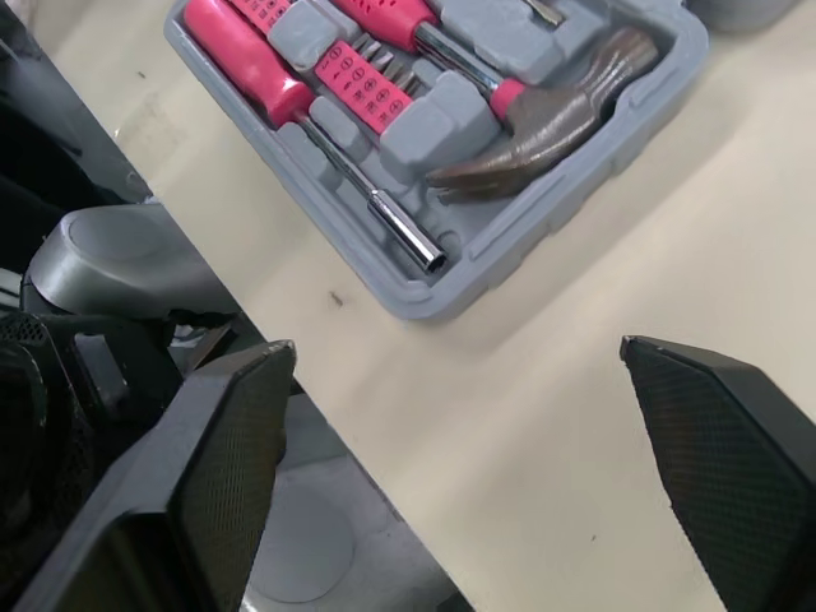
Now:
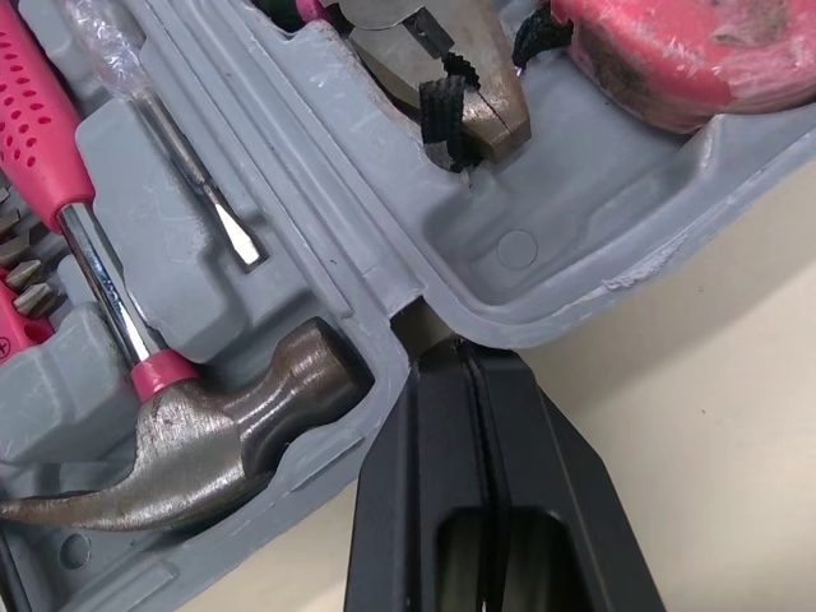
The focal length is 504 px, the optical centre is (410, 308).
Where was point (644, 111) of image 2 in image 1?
out of view
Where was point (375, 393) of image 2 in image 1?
[678, 42]
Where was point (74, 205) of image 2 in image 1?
[422, 24]
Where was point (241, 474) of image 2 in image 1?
[595, 113]
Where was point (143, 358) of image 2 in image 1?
[497, 86]
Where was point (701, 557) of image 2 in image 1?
out of view
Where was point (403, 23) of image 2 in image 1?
out of view
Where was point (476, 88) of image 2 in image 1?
out of view
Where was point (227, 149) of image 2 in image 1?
out of view
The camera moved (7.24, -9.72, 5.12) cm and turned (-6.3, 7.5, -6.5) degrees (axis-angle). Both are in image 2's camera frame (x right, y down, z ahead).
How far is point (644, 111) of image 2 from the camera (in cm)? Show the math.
Same point in image 1: out of view, so can't triangulate
Estimated depth ≈ 9.4 cm
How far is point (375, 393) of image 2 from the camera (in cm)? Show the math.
Same point in image 1: (678, 42)
Lens distortion: small
Corrected for the turn = (678, 42) rotated by (6.3, -7.5, 6.5) degrees = (643, 16)
Parallax in y = 16 − 393 = -377 px
Pixels from centre = 16 − 308 = -292 px
Depth = (focal length × move down − pixels from centre × move ahead) ÷ parallax = (504 × (-9.72) − (-292) × 5.12) ÷ (-377) = (-4898.88 − (-1495.04)) ÷ (-377) = -3403.84 ÷ (-377) = 9.0 cm
